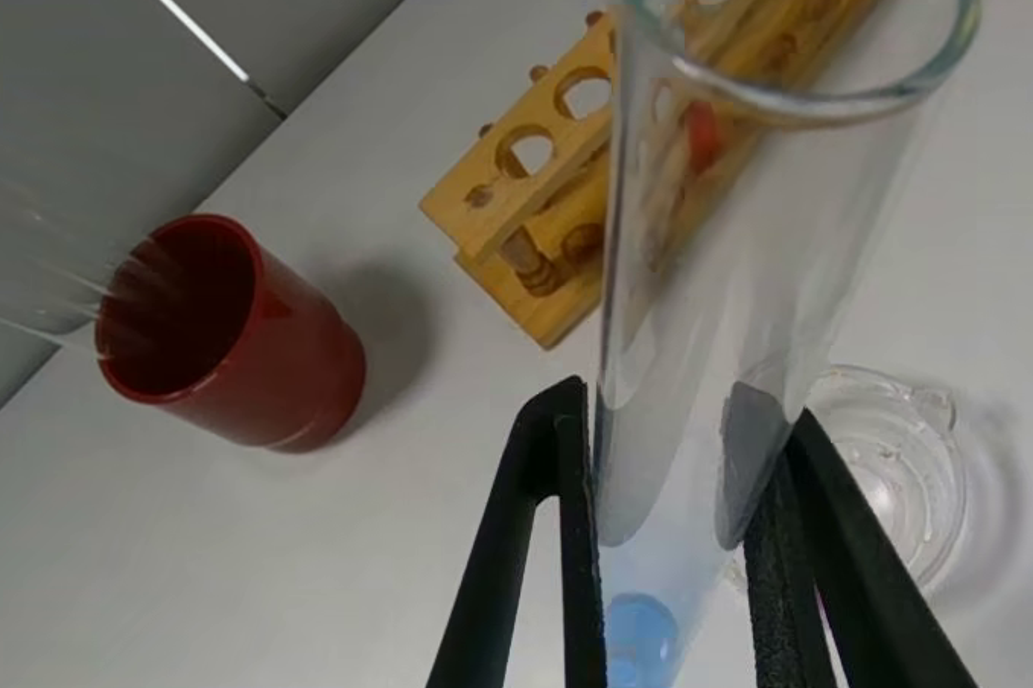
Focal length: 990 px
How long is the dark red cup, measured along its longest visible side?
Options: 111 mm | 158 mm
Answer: 111 mm
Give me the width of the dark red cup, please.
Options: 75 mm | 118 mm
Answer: 75 mm
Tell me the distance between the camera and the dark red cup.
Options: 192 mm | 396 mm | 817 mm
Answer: 396 mm
